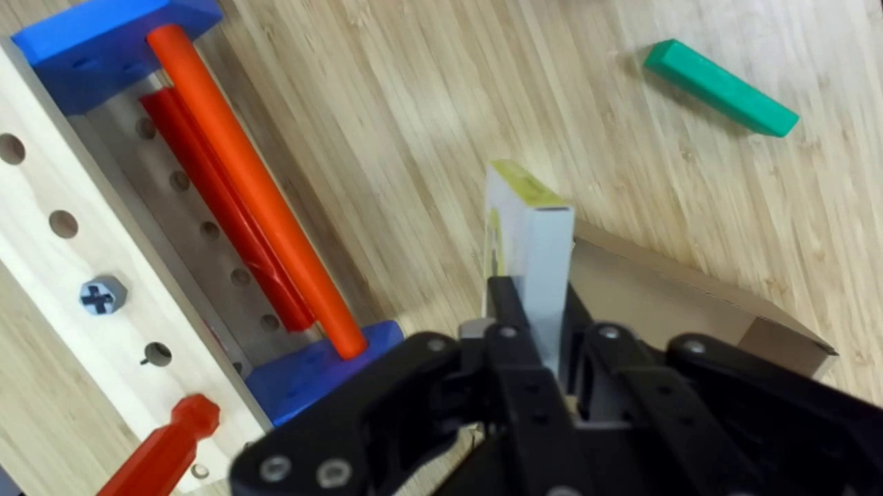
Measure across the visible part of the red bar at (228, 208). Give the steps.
True span ~ 19.1 cm
Endpoints: (155, 92), (304, 329)
Span in pixels = sqrt((304 - 155)**2 + (329 - 92)**2) = 280 px
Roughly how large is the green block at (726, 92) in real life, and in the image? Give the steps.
True span ~ 9.4 cm
Endpoints: (652, 48), (789, 131)
Span in pixels = sqrt((789 - 652)**2 + (131 - 48)**2) = 160 px
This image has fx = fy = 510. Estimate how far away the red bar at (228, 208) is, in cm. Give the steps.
Depth = focal length * true span / span in pixels = 510 * 19.1 / 280 = 34.8 cm
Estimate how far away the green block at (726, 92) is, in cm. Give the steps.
Depth = focal length * true span / span in pixels = 510 * 9.4 / 160 = 30.0 cm
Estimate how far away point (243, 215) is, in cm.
35.2
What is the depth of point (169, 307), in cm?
26.0
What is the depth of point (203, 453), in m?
0.289
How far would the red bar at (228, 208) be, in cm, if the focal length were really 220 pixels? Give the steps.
Depth = focal length * true span / span in pixels = 220 * 19.1 / 280 = 15.0 cm
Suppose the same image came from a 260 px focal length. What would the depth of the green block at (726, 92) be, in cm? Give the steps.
Depth = focal length * true span / span in pixels = 260 * 9.4 / 160 = 15.3 cm
